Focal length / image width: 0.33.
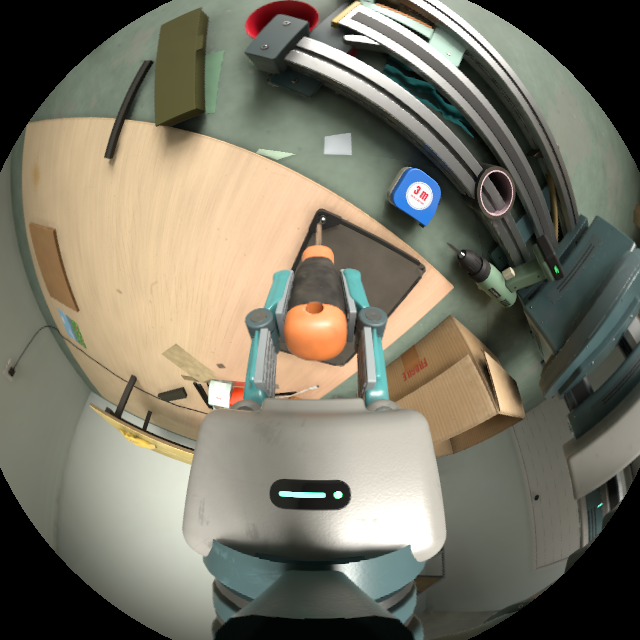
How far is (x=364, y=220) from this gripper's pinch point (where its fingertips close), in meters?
0.202

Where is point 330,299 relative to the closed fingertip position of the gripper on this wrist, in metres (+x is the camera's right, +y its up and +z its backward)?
(0.007, -0.005, 0.029)

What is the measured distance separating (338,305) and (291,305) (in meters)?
0.024

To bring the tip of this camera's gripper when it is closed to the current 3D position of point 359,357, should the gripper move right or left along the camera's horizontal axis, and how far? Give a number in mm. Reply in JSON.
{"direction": "right", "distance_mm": 21}

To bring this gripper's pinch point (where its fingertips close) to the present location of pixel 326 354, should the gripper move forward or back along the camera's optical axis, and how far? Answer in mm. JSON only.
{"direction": "back", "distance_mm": 32}

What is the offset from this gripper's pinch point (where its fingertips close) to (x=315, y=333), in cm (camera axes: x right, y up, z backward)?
(0.0, -2.1, 4.1)

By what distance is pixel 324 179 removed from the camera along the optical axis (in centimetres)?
24.4

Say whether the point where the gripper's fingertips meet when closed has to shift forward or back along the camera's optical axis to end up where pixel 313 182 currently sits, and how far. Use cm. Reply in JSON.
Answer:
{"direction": "forward", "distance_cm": 10.4}

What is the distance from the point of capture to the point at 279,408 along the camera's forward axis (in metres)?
0.060

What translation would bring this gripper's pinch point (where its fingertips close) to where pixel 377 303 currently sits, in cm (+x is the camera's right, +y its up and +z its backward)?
(10.5, 1.5, -23.4)

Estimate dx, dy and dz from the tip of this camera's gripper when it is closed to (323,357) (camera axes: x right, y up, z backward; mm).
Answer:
(4, -34, 30)

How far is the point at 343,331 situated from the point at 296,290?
36 millimetres

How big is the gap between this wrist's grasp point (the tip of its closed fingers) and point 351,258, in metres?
0.197

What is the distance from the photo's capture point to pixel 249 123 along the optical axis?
0.182m

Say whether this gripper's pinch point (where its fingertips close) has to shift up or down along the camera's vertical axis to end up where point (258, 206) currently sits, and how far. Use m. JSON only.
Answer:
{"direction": "up", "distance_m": 0.144}

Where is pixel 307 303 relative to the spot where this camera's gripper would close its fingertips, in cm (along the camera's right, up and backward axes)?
(-0.4, -0.7, 3.3)

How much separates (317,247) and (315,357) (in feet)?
0.311

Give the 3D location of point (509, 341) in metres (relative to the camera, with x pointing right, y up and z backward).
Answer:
(0.612, -0.069, -0.491)

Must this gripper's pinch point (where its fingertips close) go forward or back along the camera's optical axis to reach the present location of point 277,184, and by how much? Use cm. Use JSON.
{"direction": "forward", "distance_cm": 10.5}

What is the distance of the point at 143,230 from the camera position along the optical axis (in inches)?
10.23
